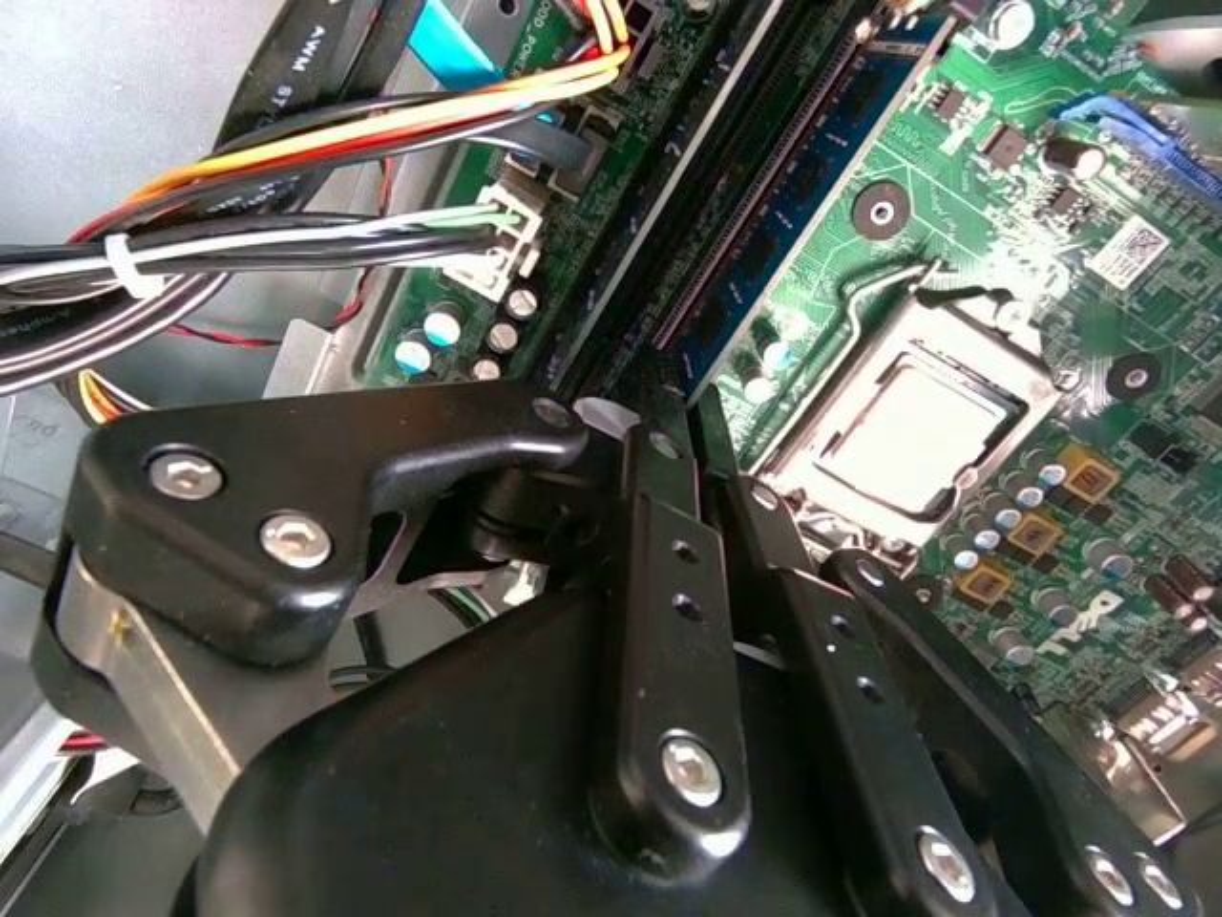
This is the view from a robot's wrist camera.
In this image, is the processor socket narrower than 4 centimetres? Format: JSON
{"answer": false}
